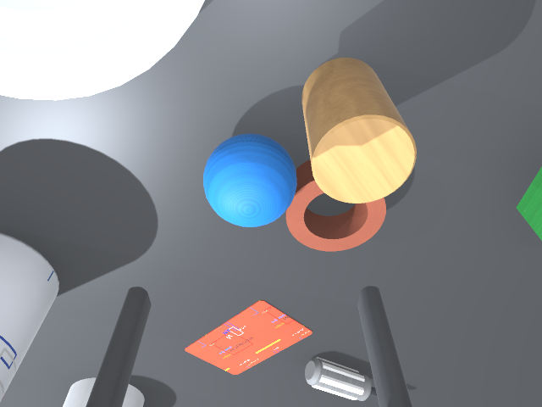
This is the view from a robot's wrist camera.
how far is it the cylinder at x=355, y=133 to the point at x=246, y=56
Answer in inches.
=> 2.7
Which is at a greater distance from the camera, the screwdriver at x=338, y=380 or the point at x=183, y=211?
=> screwdriver at x=338, y=380
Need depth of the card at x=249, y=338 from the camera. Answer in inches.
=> 11.6
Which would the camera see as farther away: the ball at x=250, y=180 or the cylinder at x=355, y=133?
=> ball
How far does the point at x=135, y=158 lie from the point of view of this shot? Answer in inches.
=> 7.9
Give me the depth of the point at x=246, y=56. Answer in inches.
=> 6.6
